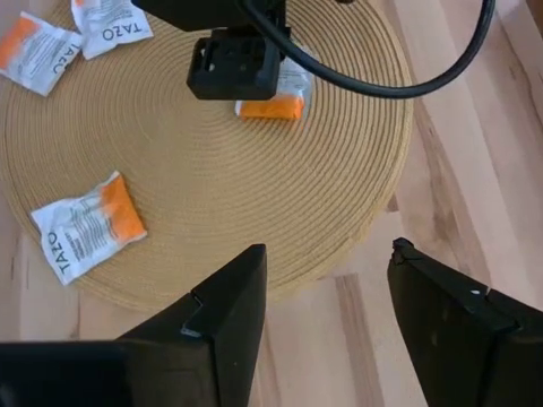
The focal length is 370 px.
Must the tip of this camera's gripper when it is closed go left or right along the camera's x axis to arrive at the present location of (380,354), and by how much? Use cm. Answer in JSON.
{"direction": "right", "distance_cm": 6.2}

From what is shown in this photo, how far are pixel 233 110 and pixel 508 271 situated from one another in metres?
0.262

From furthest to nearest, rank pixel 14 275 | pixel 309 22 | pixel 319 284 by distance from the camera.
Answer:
pixel 309 22 > pixel 14 275 > pixel 319 284

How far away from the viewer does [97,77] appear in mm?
343

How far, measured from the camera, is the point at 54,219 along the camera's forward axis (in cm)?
30.6

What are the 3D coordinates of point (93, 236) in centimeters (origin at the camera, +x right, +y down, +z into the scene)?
(-14.0, 2.6, 30.1)

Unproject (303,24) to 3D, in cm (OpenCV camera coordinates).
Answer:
(3.1, -16.9, 34.2)

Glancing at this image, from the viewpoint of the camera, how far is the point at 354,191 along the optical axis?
0.298 m

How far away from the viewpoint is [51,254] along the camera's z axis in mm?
301

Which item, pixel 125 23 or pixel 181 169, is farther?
pixel 125 23

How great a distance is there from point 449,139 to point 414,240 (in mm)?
95

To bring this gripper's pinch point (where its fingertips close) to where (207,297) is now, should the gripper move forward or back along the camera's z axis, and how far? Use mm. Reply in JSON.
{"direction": "back", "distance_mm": 35}

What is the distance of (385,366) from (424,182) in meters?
0.148

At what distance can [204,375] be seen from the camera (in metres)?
0.057

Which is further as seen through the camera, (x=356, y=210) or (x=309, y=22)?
(x=309, y=22)

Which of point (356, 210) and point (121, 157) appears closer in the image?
point (356, 210)

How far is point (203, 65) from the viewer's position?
229mm

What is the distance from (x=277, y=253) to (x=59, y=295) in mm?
173

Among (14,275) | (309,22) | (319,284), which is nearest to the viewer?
(319,284)

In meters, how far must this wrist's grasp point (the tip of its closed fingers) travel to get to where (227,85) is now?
0.150

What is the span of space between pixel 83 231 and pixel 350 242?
0.694ft

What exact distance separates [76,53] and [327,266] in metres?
0.298

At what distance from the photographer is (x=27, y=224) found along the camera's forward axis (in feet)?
1.025

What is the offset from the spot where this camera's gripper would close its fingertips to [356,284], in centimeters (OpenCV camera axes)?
(4.8, 4.5, 17.3)

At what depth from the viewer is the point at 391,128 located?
310 millimetres

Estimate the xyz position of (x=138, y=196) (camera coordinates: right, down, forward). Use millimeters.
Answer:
(-108, -6, 311)

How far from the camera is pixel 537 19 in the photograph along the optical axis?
0.324 m
